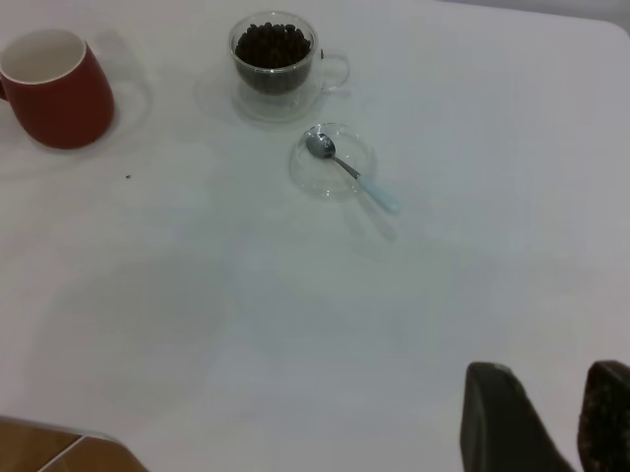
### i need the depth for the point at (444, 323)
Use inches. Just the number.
19.8

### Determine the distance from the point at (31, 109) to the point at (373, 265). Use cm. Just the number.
34.2

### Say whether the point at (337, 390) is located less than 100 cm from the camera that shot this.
yes

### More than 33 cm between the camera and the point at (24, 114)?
yes

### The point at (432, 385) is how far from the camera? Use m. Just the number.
0.475

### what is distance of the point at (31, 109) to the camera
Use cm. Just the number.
55.2

